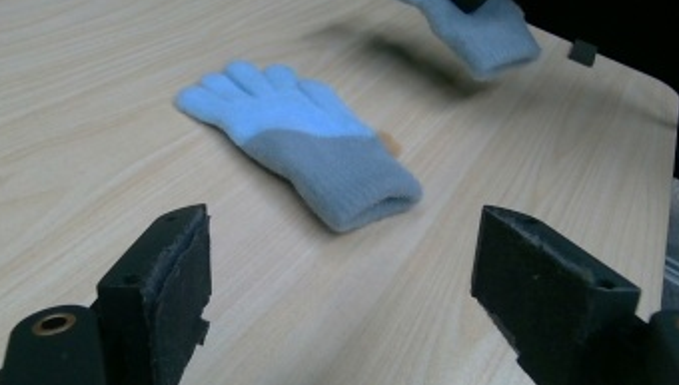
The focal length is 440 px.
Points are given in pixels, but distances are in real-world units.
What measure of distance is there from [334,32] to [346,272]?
21.3 centimetres

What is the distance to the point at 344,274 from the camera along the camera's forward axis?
0.178m

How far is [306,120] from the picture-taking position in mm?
225

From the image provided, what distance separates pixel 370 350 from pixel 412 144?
130 millimetres

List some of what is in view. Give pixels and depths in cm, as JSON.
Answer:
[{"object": "lifted glove", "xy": [470, 22], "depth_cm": 26.6}]

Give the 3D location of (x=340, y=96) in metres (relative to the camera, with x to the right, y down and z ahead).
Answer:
(0.000, -0.059, 0.269)

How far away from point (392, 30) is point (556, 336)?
314 mm

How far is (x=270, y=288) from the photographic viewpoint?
16.5cm

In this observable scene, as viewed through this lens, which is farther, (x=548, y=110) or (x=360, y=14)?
(x=360, y=14)

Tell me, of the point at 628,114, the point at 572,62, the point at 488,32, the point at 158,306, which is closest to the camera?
the point at 158,306

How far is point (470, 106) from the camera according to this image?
0.295 m

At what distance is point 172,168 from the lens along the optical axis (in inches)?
7.71

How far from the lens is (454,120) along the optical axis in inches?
10.99

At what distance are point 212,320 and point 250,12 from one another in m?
0.248

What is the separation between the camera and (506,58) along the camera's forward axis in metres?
0.265

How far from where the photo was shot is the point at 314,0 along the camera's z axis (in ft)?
1.178

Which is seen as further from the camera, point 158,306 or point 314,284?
point 314,284

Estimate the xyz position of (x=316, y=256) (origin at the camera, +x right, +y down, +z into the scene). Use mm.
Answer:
(-10, 27, 181)
